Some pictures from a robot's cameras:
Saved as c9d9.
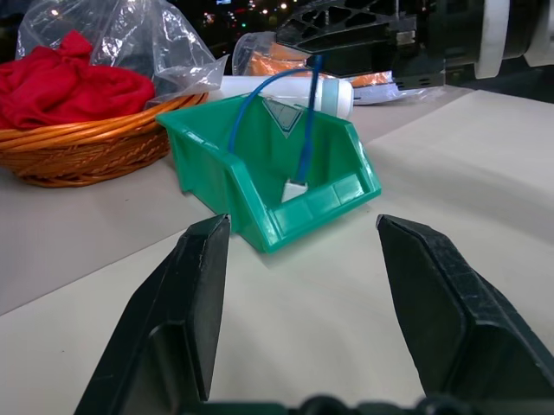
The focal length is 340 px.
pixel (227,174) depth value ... 238 mm
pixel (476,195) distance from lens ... 316 mm
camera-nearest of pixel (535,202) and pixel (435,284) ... pixel (435,284)
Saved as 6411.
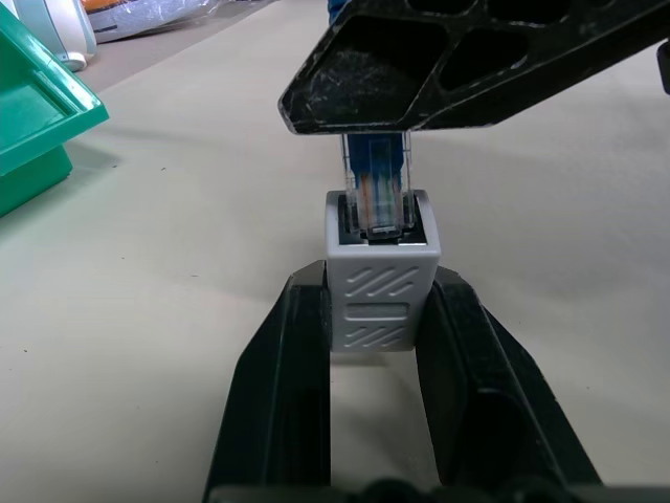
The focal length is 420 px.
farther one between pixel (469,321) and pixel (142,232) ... pixel (142,232)
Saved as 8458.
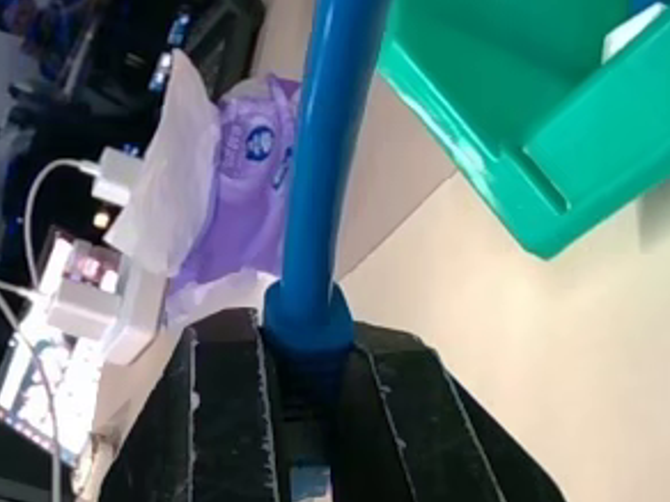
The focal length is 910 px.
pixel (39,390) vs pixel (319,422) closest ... pixel (319,422)
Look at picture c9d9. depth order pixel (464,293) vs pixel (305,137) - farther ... pixel (305,137)
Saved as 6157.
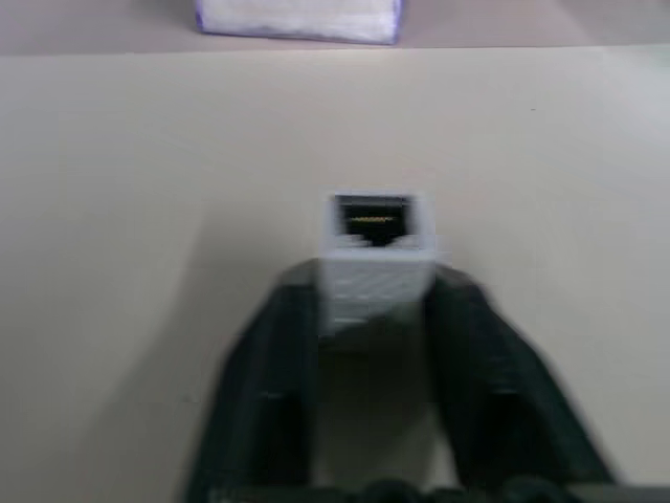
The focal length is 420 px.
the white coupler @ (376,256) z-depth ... 74 mm
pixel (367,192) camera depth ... 81 mm
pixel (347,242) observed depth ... 76 mm
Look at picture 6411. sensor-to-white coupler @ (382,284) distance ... 79 mm
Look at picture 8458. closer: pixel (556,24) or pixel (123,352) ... pixel (556,24)
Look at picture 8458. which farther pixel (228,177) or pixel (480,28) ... pixel (228,177)
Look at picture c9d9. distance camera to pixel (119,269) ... 247 mm
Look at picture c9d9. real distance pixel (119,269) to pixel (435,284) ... 232 mm
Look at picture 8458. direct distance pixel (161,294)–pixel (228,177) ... 225 mm
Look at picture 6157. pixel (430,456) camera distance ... 75 mm
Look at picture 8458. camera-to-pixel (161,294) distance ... 662 mm
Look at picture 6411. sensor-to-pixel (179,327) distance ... 113 mm
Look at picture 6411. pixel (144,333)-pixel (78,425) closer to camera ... pixel (78,425)
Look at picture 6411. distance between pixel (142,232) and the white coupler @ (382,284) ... 106 mm
